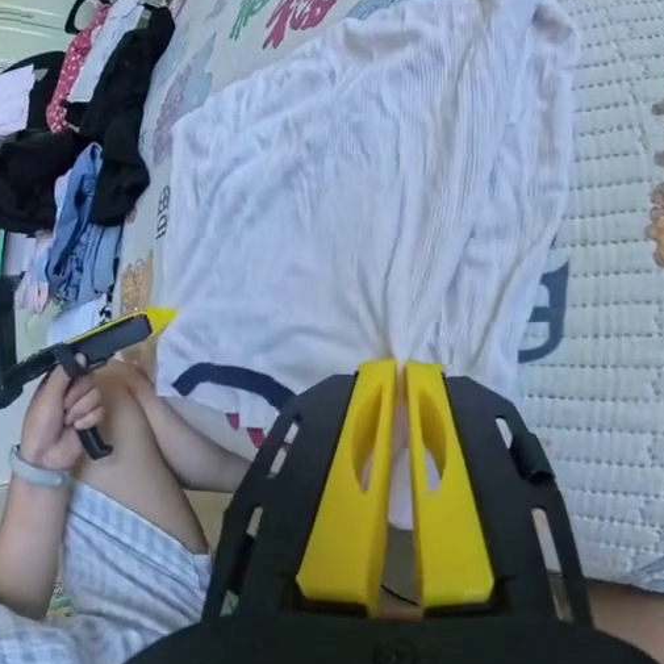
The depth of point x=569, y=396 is 13.0 cm.
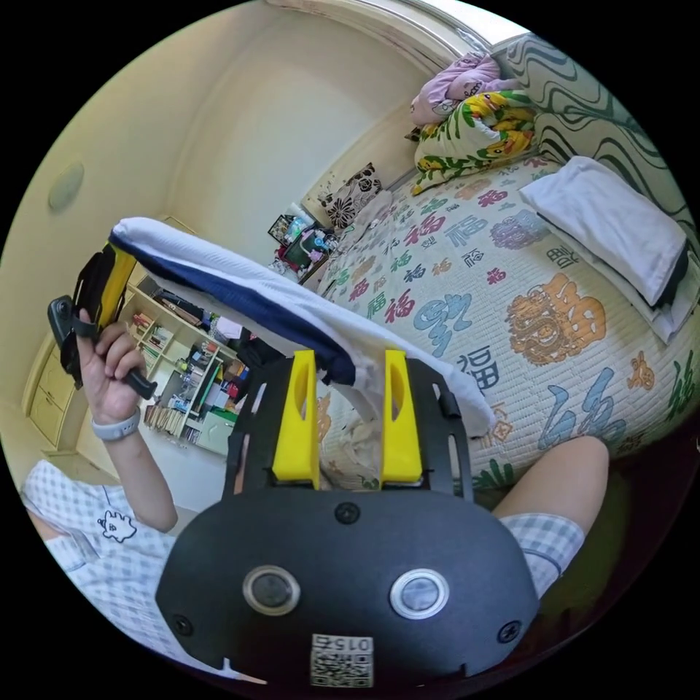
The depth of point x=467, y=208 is 56.1 cm.
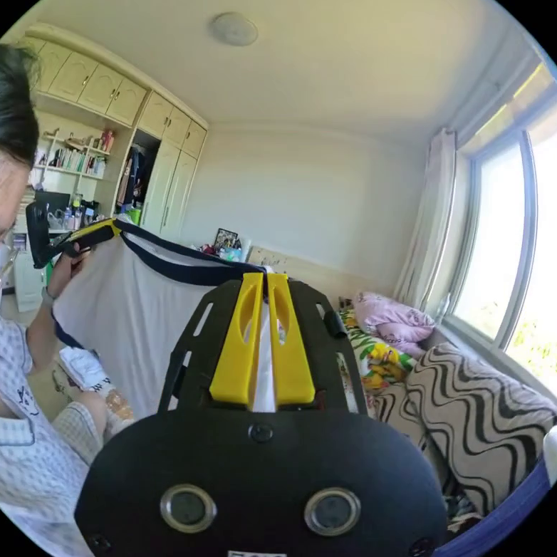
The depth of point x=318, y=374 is 6.5 cm.
